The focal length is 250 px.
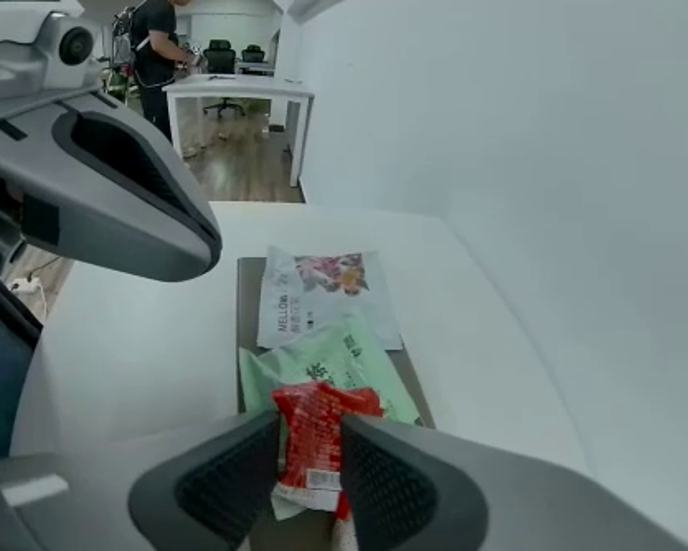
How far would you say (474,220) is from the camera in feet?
1.412

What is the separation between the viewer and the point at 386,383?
141 millimetres

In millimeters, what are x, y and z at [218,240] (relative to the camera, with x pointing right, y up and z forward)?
(-53, 16, 98)

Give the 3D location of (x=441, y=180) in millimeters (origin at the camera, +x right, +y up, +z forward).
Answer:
(207, 200, 503)

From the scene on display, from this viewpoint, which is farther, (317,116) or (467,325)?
(317,116)

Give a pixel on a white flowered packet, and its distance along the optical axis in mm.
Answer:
(325, 294), 177 mm

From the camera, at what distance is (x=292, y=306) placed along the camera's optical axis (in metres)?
0.169

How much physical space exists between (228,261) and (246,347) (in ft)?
0.567

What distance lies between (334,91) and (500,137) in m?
1.074

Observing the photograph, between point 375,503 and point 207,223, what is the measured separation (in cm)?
13.0

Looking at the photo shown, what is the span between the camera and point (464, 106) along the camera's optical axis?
422 millimetres

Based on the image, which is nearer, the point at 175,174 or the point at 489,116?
the point at 175,174

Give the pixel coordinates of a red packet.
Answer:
[314, 436]

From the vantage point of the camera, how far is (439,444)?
0.072 m

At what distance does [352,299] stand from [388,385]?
66 millimetres

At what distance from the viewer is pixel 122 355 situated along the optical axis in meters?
0.167

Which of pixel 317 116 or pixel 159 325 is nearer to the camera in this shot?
pixel 159 325

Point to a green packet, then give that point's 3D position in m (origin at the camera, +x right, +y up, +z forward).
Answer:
(329,365), at (-0.008, -0.053, 0.140)

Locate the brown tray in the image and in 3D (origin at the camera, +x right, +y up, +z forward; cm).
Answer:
[248,309], at (-6.5, -2.3, 16.0)

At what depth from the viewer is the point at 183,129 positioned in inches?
98.63

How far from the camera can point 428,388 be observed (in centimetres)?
23.2
